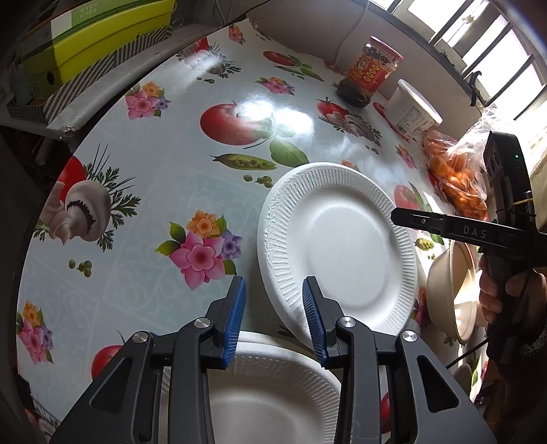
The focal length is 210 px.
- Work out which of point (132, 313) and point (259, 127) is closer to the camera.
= point (132, 313)
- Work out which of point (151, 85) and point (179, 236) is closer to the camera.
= point (179, 236)
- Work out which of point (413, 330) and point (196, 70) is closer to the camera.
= point (413, 330)
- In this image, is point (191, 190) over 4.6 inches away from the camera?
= Yes.
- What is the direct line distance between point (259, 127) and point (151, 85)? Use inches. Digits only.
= 5.5
